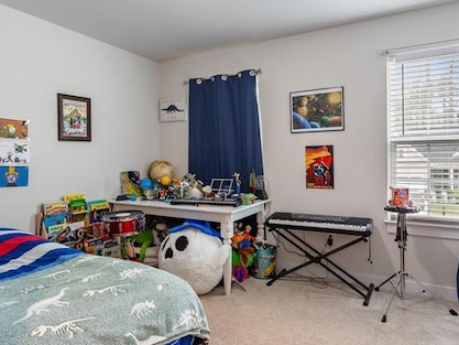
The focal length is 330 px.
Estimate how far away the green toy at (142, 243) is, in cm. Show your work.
Endpoints: (143, 230), (143, 262)
Physical span ~ 32.6 cm
Span in pixels = 262 - 230 = 32 px
Distance from the camera = focal length * physical span / span in pixels = 330 * 32.6 / 32 = 336.2 cm
